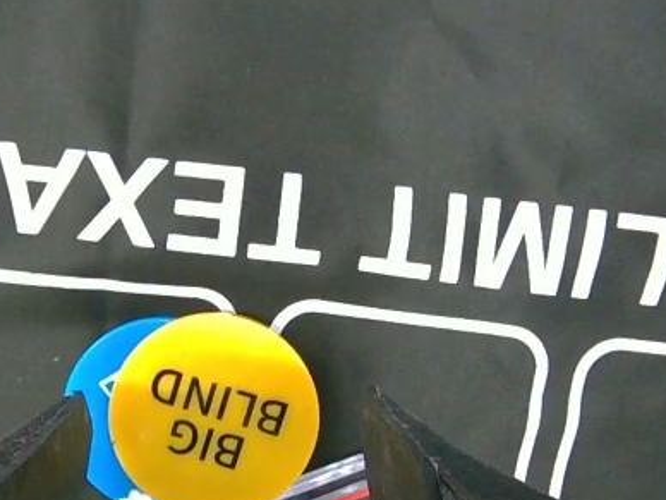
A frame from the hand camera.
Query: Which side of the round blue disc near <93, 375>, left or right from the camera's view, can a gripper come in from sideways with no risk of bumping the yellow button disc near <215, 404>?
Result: left
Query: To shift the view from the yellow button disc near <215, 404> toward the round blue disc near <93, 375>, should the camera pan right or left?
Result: left
